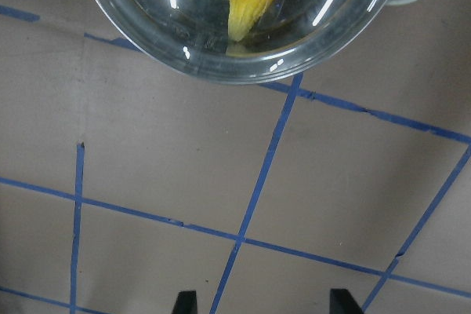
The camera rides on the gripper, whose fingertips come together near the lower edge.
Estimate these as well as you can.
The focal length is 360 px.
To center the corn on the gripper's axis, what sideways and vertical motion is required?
The offset is 1 mm left and 190 mm up.
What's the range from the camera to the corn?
It's roughly 319 mm from the lens.
